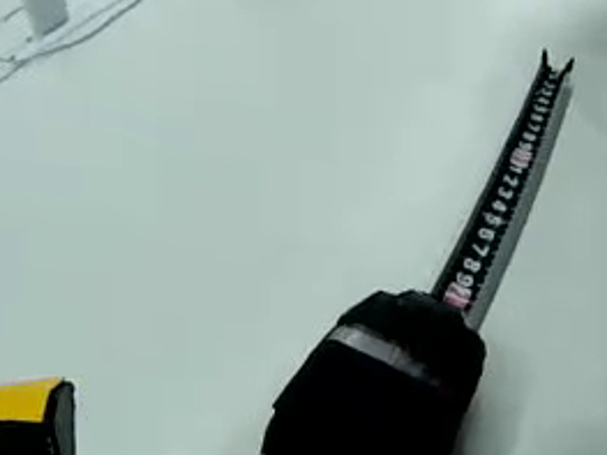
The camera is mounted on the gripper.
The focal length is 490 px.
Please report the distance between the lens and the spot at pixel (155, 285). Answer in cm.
24.4cm.
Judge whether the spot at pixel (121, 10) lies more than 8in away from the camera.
Yes.
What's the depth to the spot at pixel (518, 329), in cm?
20.9cm.
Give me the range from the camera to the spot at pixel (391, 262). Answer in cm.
24.0cm.
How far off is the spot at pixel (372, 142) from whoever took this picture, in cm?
29.5cm.
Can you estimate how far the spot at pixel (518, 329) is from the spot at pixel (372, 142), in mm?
145mm.
